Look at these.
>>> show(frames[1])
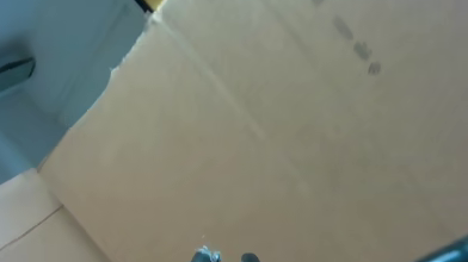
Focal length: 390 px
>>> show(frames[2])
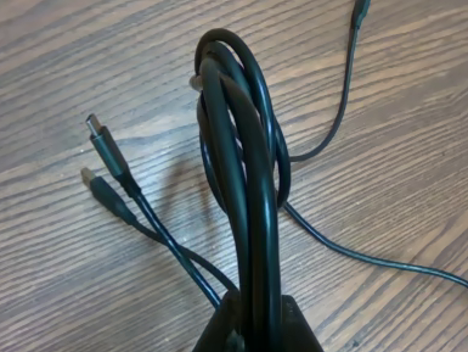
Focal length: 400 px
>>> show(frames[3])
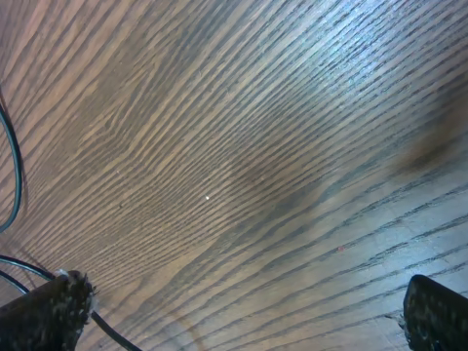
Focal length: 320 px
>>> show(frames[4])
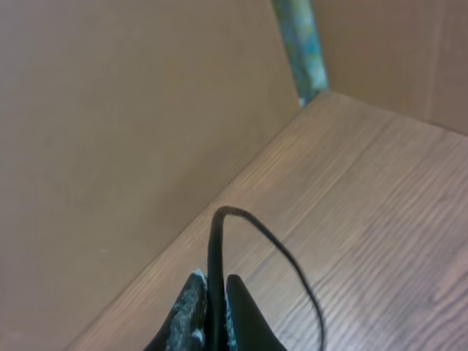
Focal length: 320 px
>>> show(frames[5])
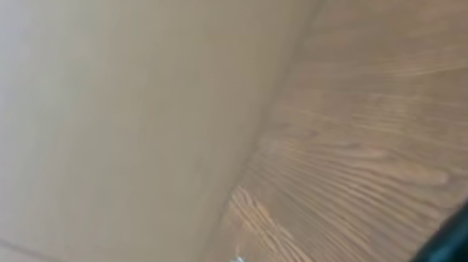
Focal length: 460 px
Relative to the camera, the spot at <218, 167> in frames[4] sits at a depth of 60.2 cm.
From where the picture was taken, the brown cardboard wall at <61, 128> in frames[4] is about 39.5 cm away.
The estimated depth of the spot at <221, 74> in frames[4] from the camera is 51.3 cm.
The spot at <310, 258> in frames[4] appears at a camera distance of 49.6 cm.
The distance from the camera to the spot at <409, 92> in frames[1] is 42.9 cm.
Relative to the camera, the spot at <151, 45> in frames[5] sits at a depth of 76.0 cm.
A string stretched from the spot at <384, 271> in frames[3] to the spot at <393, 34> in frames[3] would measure 10.0 cm.
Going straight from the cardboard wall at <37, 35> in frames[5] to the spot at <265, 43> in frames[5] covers 35.7 cm.
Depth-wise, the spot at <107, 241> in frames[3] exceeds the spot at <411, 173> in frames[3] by 10.8 cm.
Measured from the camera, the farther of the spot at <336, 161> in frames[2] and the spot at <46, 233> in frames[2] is the spot at <336, 161> in frames[2].
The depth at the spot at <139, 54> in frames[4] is 41.6 cm.
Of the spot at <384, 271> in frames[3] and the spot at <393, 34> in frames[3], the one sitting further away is the spot at <384, 271> in frames[3].
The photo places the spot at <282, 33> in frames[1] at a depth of 47.6 cm.
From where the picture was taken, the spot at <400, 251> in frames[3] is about 13.4 cm away.
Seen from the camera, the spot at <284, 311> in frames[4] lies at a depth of 46.6 cm.
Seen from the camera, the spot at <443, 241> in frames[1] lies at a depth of 48.3 cm.
